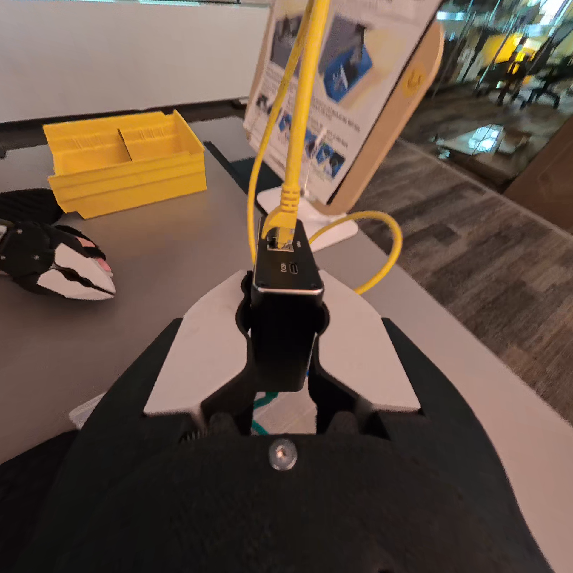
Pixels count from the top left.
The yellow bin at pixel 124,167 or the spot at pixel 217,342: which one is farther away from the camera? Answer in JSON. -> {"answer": "yellow bin at pixel 124,167"}
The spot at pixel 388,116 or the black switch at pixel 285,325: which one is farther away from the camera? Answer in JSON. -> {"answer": "spot at pixel 388,116"}
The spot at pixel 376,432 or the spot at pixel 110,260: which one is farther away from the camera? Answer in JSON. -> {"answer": "spot at pixel 110,260"}
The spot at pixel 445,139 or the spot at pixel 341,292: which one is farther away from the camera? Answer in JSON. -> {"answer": "spot at pixel 445,139"}
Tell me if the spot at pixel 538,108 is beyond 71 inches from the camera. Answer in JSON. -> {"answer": true}
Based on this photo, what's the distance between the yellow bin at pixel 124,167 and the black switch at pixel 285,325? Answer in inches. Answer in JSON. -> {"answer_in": 21.0}
